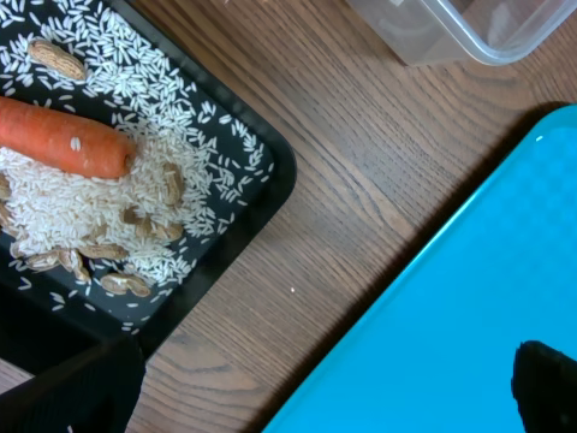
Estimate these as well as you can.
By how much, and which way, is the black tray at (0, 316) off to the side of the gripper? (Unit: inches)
7.4 inches to the left
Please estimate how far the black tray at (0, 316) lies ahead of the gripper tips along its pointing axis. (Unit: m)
0.103 meters
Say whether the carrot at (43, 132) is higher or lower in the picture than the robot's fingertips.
higher
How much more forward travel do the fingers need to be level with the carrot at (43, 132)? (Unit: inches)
4.9 inches
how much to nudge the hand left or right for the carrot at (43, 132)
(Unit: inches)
5.7 inches to the left
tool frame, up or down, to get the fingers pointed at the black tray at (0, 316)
down
